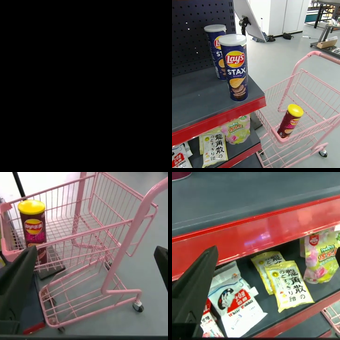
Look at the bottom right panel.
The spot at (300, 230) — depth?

19.4 centimetres

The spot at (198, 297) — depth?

9.6 centimetres

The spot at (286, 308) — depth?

51.8 centimetres

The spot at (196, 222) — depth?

15.4 centimetres

